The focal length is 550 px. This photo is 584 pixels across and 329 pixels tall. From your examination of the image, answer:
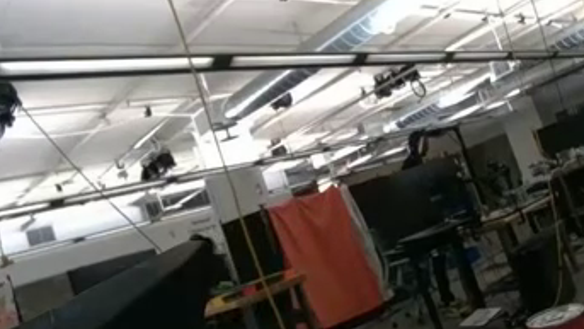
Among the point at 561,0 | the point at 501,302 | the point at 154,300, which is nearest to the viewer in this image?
the point at 154,300

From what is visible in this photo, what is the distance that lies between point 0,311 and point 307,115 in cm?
298.3

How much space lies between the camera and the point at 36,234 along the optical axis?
4953 millimetres

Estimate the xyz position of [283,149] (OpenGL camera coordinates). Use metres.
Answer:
(-0.066, 0.146, -5.363)

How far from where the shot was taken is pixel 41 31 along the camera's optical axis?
359.1 centimetres

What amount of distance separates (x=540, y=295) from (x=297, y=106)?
2774 mm

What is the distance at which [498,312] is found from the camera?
13.070ft

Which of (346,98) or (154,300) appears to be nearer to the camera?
(154,300)

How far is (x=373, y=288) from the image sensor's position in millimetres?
5377

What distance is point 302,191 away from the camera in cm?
542.1

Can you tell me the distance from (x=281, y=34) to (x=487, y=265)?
268.2cm

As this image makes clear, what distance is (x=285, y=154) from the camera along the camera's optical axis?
210.20 inches

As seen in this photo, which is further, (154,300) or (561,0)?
(561,0)

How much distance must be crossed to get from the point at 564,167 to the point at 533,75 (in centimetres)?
95.4

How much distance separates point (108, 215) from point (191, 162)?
89.1 centimetres

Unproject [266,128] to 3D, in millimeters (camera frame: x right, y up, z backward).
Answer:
(-231, 345, -5419)

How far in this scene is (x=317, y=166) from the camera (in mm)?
5387

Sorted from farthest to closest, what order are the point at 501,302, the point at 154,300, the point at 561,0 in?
the point at 561,0 → the point at 501,302 → the point at 154,300

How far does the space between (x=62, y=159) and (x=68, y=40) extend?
1869 mm

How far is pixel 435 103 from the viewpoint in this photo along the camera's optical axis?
5.211 metres

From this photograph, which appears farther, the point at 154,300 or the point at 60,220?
the point at 60,220

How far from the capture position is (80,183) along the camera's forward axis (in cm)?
539.9

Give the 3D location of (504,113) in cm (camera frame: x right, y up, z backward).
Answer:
(202.5, 48.6, -505.3)
